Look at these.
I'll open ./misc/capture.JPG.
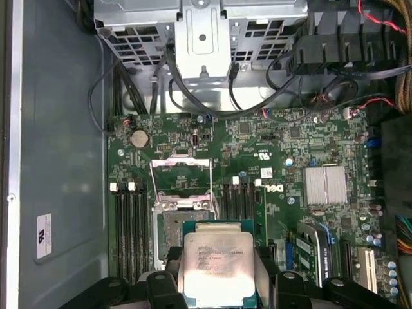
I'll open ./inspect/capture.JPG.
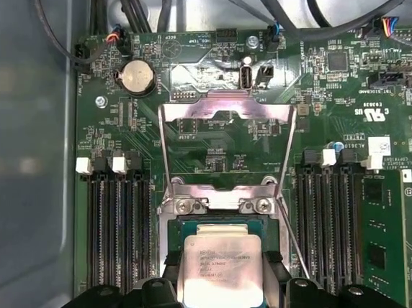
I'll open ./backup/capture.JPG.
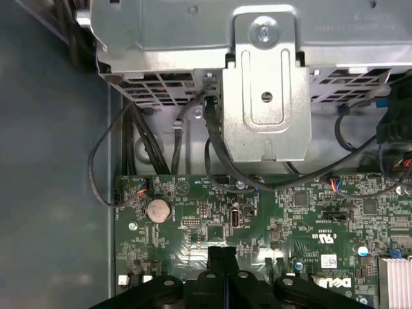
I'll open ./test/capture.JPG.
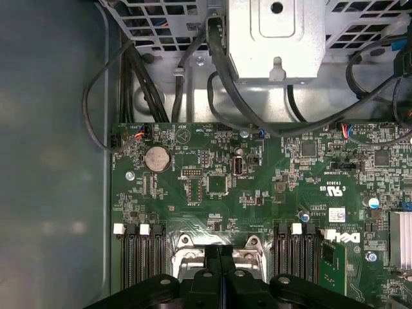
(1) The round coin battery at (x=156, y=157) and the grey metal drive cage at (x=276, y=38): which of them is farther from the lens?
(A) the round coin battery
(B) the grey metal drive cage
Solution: A
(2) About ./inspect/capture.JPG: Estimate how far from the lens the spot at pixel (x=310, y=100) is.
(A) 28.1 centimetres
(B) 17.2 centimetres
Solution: B
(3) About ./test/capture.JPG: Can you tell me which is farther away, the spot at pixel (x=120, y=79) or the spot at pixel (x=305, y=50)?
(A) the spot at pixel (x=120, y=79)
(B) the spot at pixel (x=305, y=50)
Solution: A
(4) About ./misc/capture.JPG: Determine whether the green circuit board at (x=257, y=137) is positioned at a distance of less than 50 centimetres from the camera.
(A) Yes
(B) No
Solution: A
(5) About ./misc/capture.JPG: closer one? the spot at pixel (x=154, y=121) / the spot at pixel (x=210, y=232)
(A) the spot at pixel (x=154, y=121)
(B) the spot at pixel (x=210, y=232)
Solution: B
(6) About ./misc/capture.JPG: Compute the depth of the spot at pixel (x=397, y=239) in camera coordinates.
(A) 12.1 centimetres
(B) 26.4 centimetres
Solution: B
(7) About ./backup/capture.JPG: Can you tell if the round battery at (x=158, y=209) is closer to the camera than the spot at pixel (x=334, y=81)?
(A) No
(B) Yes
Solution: A
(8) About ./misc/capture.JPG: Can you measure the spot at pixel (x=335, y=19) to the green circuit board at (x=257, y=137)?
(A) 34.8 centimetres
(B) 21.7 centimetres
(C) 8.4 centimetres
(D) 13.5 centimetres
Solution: D
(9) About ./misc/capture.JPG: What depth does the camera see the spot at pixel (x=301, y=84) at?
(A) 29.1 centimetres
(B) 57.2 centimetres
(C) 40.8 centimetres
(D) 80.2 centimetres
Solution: A
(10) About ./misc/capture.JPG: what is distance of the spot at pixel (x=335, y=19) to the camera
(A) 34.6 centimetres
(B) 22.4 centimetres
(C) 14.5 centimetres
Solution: B
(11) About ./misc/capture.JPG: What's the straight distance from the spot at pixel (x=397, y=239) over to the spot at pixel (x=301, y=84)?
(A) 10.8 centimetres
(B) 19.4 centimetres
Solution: B
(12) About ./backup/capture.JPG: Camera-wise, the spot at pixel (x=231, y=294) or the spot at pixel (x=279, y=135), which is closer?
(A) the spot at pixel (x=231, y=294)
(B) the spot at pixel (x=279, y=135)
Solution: A
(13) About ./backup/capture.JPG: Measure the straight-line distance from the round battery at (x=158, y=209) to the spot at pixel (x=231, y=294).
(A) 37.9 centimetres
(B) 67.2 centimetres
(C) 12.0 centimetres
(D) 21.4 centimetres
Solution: C
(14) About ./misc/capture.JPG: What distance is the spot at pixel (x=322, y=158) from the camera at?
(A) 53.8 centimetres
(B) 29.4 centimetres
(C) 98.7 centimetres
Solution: B
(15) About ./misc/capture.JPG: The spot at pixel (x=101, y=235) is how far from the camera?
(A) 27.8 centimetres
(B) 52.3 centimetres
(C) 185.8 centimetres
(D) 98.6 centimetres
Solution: A
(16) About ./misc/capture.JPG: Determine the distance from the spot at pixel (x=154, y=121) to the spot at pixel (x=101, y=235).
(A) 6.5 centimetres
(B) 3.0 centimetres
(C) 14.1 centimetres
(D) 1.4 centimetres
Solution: C
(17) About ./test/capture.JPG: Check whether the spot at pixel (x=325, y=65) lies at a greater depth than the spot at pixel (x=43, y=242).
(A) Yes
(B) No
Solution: A
